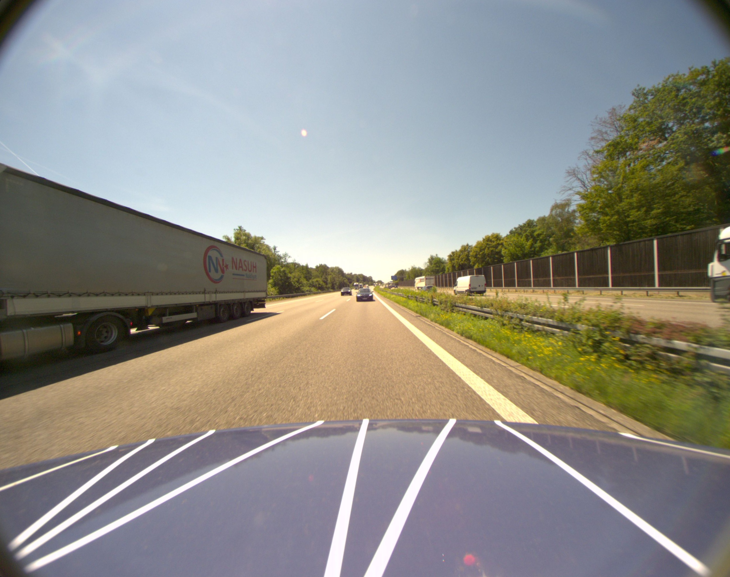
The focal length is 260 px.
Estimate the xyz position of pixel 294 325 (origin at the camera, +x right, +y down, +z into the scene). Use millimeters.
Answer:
(-3299, 1567, 11764)

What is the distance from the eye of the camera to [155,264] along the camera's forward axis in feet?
28.1

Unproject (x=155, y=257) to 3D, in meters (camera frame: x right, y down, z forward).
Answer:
(-7.06, -1.11, 8.56)

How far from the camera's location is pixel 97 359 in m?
6.79

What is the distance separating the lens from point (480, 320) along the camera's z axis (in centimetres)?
933

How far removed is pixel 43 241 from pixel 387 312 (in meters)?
13.8

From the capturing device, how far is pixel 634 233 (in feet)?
79.9

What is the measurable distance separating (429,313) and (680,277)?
22134mm

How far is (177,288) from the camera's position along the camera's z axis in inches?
374

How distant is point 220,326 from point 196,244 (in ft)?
12.9

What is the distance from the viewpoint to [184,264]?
32.6 ft

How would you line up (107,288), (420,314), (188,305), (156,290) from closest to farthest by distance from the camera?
(107,288) → (156,290) → (188,305) → (420,314)

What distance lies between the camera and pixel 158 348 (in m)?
7.95

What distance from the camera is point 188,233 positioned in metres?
10.1

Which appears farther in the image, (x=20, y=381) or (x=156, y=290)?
(x=156, y=290)

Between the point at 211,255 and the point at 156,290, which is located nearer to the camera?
the point at 156,290

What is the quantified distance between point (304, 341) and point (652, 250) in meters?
29.9

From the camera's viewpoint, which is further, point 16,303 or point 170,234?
point 170,234

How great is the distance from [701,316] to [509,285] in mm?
35490

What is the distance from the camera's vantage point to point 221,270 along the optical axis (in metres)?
12.5

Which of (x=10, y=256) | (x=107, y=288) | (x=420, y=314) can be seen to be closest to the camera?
(x=10, y=256)

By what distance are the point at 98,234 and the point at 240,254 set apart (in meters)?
7.64

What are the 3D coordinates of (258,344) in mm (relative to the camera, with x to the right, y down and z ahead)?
(-3321, 1632, 7923)
